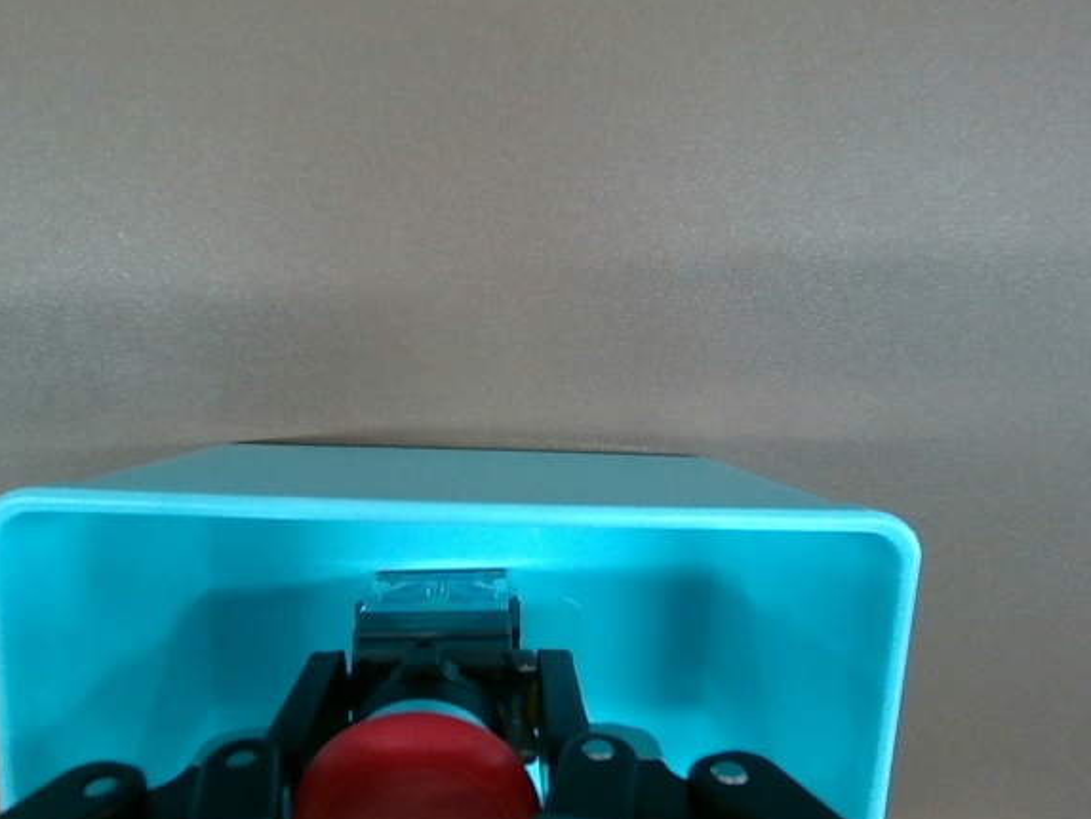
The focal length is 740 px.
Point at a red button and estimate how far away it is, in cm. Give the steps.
Pixel: (408, 787)
Edges: (299, 787), (532, 787)
Size in the image = 532 - 299 = 233 px
Real size: about 3.4 cm
Distance from the camera = focal length * real size / size in the image = 740 * 3.4 / 233 = 10.8 cm
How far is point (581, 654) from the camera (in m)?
0.188
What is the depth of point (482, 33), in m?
0.166
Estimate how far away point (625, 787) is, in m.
0.107
